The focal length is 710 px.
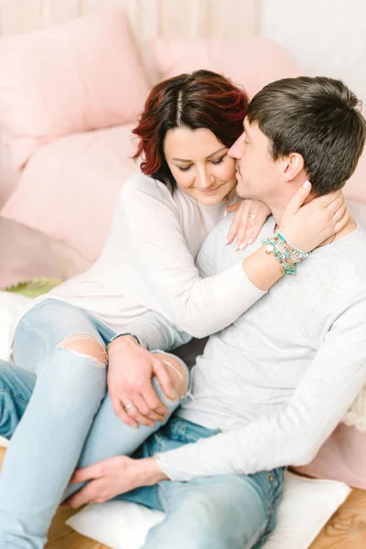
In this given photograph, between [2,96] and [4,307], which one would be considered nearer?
[4,307]

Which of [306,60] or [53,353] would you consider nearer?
[53,353]

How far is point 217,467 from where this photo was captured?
1.33 m

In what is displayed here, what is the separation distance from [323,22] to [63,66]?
4.24 ft

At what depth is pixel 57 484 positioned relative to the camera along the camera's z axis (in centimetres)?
129

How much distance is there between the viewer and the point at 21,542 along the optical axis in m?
1.23

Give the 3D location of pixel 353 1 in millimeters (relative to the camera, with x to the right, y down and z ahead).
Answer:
(726, -1163, 3002)

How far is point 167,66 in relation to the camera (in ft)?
9.41

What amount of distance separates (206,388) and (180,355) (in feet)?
0.90

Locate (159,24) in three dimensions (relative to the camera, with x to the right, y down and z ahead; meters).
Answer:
(-0.10, -1.08, 3.04)

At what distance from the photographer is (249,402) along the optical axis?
4.69ft

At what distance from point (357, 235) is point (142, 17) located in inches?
77.3

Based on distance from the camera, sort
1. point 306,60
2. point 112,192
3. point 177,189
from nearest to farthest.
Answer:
point 177,189
point 112,192
point 306,60

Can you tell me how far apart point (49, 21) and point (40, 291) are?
1149 mm

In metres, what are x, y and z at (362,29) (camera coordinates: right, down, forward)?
(0.77, -1.05, 3.03)

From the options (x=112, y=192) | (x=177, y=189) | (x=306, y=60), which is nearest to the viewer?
(x=177, y=189)

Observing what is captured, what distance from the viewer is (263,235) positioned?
1.49 metres

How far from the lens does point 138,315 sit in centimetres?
158

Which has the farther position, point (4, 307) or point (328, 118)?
point (4, 307)

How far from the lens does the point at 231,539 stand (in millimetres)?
1216

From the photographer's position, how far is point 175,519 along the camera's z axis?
4.02 ft

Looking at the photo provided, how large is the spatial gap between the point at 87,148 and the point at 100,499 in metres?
1.28

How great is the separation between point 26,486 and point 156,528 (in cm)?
24
